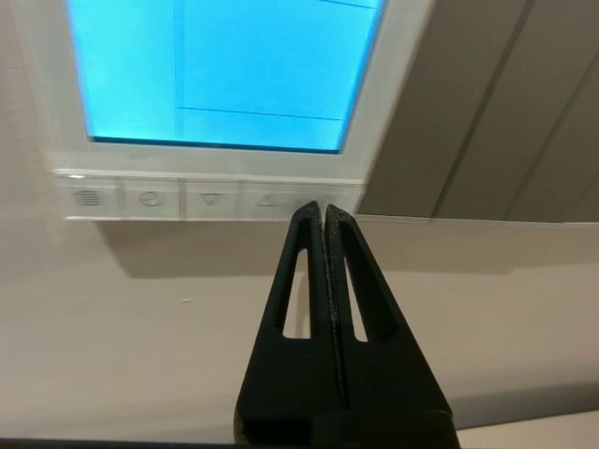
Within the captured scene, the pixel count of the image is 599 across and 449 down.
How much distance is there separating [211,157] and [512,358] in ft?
0.84

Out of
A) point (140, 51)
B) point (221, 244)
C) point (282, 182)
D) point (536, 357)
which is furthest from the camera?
point (536, 357)

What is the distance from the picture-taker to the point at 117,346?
18.0 centimetres

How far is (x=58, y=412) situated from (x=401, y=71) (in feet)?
0.75

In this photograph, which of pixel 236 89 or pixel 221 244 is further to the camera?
pixel 221 244

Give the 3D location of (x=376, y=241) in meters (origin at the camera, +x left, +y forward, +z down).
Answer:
(-0.032, 0.169, 0.007)

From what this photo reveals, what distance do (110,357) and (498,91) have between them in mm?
188

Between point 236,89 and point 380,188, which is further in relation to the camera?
point 380,188

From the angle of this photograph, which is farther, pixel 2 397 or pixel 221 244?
pixel 2 397

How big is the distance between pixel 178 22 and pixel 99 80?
0.075 feet

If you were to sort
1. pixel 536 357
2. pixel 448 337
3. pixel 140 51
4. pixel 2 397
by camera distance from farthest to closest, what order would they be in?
pixel 536 357
pixel 448 337
pixel 2 397
pixel 140 51

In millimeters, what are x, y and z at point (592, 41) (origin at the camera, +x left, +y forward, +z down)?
(-80, 113, -50)

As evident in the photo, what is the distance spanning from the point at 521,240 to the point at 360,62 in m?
0.13

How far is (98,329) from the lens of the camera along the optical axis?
170 mm

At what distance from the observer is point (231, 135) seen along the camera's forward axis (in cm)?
10.7

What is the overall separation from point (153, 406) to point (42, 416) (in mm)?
56

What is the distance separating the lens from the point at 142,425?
0.765 feet

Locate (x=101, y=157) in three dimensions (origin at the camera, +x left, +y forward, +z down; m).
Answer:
(0.051, 0.103, -0.017)

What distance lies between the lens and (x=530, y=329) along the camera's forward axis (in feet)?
0.81

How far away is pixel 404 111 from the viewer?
0.11m

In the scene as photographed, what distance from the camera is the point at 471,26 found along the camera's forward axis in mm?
102

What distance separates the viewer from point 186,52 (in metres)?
0.09

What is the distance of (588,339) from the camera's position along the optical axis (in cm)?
27.6
